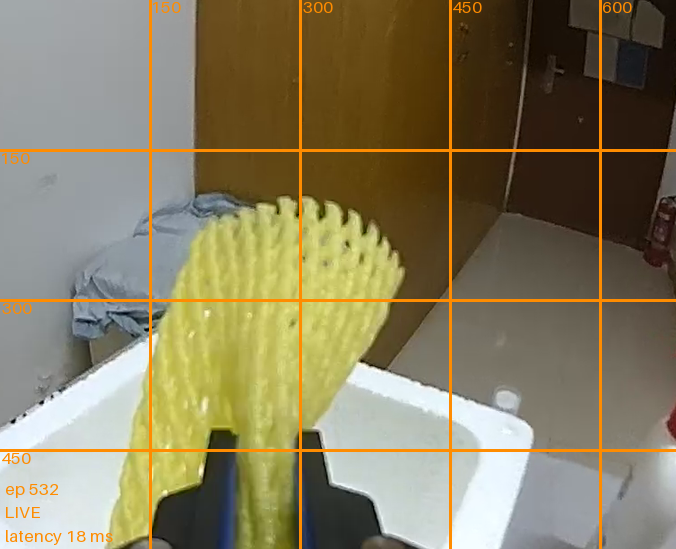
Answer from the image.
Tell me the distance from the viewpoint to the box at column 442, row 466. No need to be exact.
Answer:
It's 226 millimeters away.
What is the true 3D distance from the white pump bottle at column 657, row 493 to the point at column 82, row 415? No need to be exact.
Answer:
Best guess: 277 millimeters.
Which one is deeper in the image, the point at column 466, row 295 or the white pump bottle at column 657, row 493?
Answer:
The point at column 466, row 295, by depth.
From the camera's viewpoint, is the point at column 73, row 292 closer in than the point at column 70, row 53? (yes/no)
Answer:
No.
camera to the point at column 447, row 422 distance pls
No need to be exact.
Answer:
Looks like 224 millimeters.
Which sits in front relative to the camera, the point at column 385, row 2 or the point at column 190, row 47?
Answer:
The point at column 385, row 2 is in front.
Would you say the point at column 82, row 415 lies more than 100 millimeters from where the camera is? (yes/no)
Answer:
Yes.
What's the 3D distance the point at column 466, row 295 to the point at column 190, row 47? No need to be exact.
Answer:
1623 millimeters or so.
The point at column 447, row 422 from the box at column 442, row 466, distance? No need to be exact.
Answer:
The distance is about 21 millimeters.
